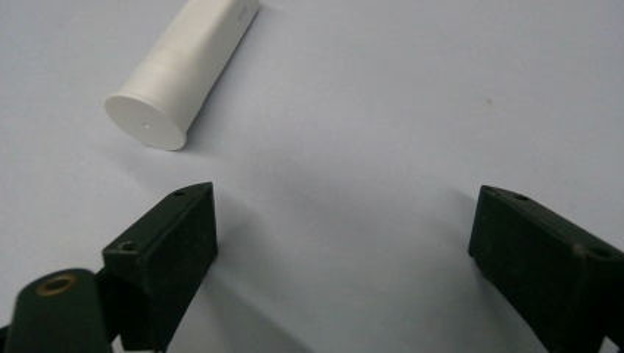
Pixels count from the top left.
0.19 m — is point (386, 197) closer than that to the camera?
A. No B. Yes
B.
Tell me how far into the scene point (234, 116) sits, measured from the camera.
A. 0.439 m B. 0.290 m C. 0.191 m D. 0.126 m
D.
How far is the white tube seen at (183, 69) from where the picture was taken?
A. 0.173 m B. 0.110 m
B.
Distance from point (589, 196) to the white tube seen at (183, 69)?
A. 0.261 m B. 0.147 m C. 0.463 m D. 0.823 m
B.
